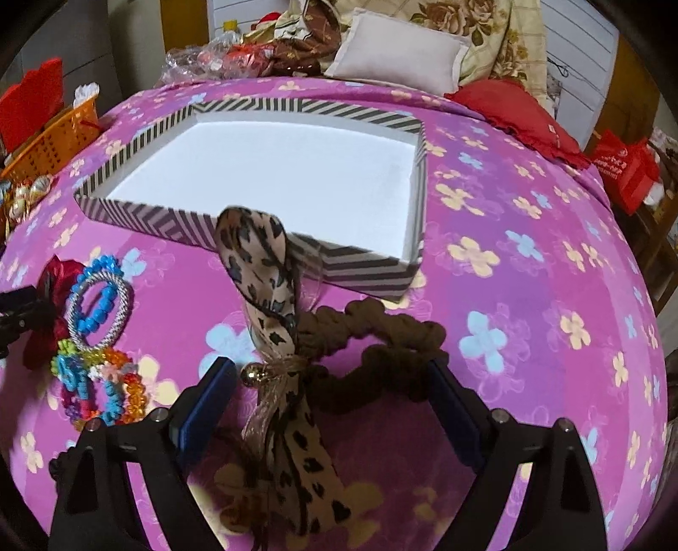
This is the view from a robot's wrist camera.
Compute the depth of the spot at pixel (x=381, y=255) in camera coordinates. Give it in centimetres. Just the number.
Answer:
11.7
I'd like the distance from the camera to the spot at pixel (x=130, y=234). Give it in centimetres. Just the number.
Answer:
17.4
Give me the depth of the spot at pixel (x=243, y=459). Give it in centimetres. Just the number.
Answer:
9.0
